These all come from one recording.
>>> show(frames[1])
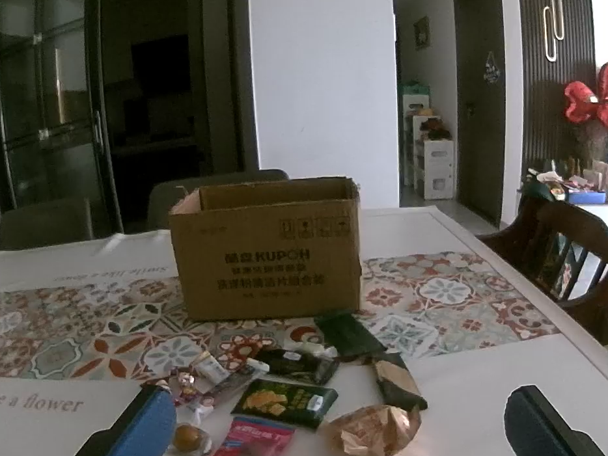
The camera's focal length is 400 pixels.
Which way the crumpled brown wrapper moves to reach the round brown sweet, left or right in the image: left.
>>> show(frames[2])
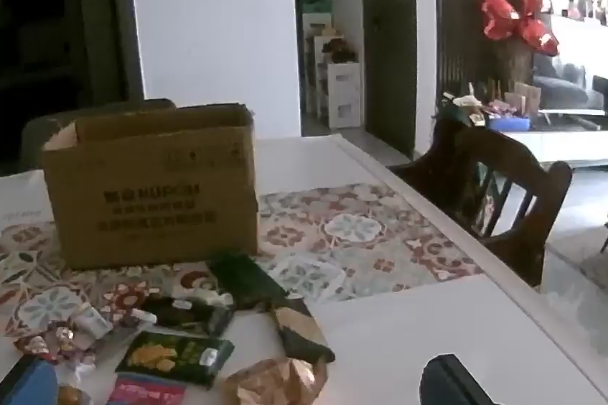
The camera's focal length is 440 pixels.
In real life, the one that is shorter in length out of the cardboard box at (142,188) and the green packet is the green packet.
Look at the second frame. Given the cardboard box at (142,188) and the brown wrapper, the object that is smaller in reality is the brown wrapper.
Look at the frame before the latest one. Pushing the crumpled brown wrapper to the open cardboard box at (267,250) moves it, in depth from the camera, farther
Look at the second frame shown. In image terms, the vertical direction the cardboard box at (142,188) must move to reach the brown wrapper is down.
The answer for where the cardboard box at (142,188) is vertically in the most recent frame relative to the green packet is up.
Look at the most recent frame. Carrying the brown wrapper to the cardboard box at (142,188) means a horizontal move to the left in the frame.
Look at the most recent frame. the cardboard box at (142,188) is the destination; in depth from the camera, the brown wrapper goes farther
